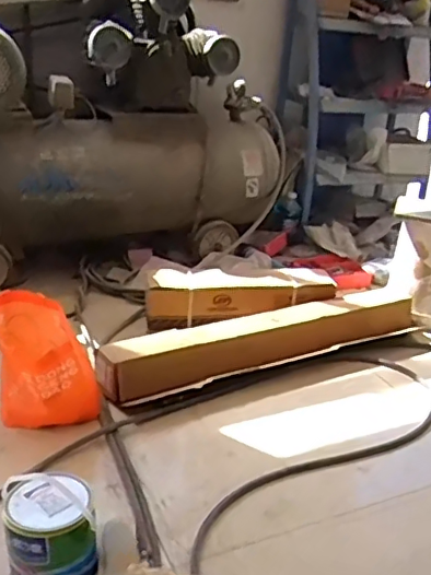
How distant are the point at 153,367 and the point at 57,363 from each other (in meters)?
0.322

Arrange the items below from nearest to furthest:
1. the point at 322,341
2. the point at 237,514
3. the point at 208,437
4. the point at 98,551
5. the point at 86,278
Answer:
the point at 98,551
the point at 237,514
the point at 208,437
the point at 322,341
the point at 86,278

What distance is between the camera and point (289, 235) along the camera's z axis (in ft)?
9.068

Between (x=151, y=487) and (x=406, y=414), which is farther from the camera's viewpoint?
(x=406, y=414)

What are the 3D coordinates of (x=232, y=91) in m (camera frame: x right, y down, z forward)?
(0.068, -0.747, 2.495)

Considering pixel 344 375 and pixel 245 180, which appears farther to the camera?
pixel 245 180

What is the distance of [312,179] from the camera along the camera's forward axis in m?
2.810

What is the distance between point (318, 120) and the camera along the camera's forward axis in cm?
259.8

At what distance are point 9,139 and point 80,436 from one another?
1.036 m

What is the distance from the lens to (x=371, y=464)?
4.970 feet

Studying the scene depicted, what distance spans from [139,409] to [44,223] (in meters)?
0.972

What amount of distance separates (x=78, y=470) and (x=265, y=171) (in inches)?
57.82

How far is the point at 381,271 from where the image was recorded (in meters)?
2.547

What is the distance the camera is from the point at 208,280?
2.092 m

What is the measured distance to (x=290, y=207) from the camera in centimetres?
279.9

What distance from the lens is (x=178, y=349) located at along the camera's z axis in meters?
1.749

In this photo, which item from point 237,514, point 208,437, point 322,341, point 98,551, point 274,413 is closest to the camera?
point 98,551

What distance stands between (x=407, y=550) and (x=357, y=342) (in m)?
0.836

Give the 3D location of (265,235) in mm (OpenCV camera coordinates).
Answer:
(214, -219, 2725)

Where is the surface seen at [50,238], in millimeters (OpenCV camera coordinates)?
(-605, -175, 2393)

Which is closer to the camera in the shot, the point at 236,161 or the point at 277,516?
the point at 277,516

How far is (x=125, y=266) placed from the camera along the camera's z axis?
246.3cm

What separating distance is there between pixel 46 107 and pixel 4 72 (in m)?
0.236
